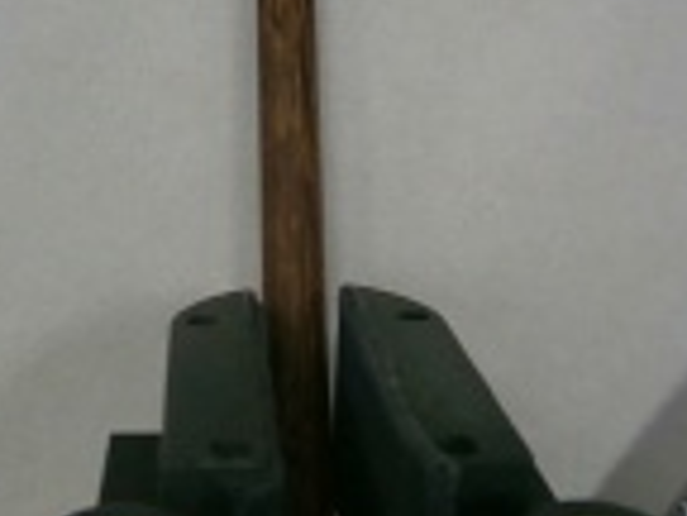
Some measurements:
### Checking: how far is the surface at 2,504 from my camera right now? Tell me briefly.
It's about 4.1 inches away.

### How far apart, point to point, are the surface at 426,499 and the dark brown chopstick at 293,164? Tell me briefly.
It's about 1.9 inches.

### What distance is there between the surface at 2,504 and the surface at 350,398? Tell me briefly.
approx 1.6 inches

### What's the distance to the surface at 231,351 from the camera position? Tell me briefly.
The camera is 3.4 inches from the surface at 231,351.

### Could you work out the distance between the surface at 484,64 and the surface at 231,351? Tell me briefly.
About 2.0 inches, straight-line.

